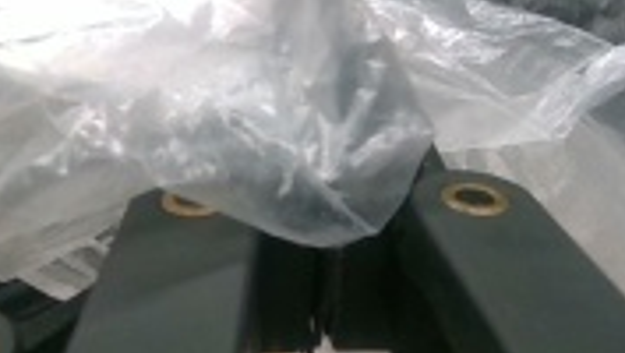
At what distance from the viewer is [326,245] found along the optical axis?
3.32 inches

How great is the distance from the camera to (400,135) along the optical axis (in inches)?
3.45

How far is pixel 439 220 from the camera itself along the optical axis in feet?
0.262

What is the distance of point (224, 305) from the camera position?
68mm

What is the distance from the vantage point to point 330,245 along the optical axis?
0.084 metres
